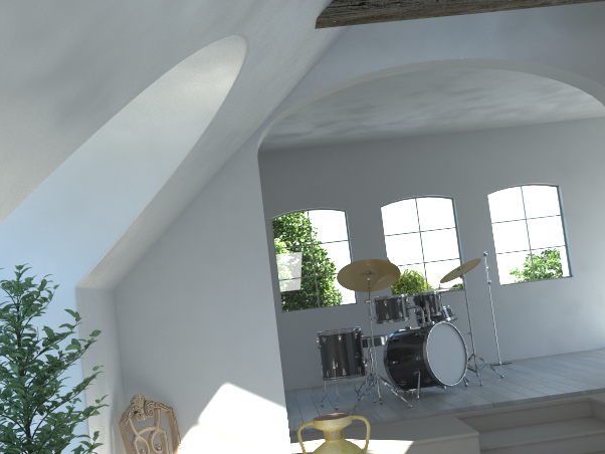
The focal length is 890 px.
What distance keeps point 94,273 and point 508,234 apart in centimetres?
748

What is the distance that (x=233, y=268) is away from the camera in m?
5.91

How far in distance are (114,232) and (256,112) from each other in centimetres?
124

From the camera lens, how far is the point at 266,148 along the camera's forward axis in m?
10.8

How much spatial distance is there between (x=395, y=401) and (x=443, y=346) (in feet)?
2.38

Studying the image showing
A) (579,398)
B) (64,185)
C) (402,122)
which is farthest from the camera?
(402,122)

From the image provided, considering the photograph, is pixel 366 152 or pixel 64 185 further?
pixel 366 152

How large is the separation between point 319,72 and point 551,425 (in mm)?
3570

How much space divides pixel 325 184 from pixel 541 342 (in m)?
3.35

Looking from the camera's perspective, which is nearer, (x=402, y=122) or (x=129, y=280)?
(x=129, y=280)

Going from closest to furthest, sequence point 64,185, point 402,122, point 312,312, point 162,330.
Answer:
point 64,185 → point 162,330 → point 402,122 → point 312,312

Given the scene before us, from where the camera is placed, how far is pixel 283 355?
10996 millimetres

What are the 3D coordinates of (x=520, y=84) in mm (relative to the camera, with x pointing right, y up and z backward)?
(2183, 1427, -8817)

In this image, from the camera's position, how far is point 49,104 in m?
2.44

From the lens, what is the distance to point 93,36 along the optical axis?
234 cm

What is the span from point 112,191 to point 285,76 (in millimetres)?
1342

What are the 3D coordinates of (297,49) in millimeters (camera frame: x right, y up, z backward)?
(-25, 1003, -5009)

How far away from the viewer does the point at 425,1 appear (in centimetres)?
481

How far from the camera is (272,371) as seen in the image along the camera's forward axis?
586 cm

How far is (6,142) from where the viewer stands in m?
2.38

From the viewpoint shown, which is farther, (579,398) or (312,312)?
(312,312)

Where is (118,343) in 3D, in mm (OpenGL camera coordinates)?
(-1175, -739, -5777)

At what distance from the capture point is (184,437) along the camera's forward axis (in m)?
5.81
